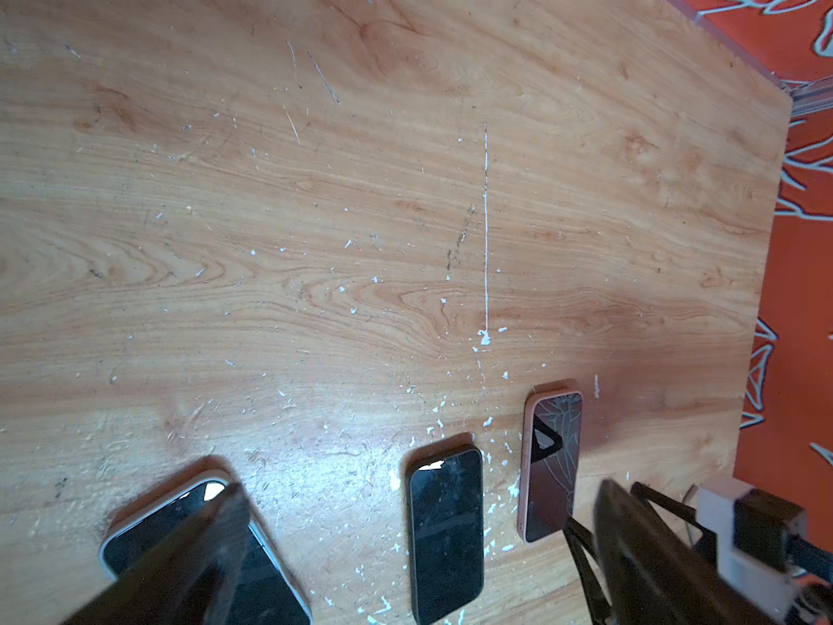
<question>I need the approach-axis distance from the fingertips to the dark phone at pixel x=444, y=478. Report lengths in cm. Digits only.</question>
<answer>14.9</answer>
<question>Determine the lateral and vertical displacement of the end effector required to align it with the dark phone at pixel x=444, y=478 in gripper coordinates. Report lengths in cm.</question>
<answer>2.8 to the right / 18.2 down</answer>
